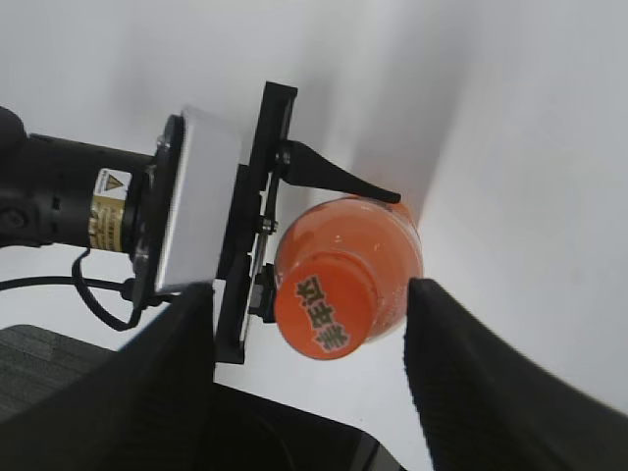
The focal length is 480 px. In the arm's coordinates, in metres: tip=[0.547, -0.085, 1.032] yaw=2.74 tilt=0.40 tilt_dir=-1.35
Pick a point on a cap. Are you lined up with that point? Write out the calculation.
Cap: pixel (324, 312)
Where the gripper would land: (326, 297)
Gap right in the image ≈ 0.000 m
Gap up in the image ≈ -0.004 m
Image right, in the arm's axes = (cos(yaw), sin(yaw)) = (cos(2.74), sin(2.74)) = (-0.920, 0.391)
Image up, in the arm's axes = (-sin(yaw), cos(yaw)) = (-0.391, -0.920)
Move = gap right × image right + gap up × image up = 0.000 × (-0.920, 0.391) + (-0.004) × (-0.391, -0.920) = (0.002, 0.004) m
New position = tip + move = (0.547, -0.085) + (0.002, 0.004) = (0.549, -0.081) m
Distance to move = √(0.002² + 0.004²) = 0.004 m
Lined up (within 0.02 m)? 0.004 < 0.02, so yes
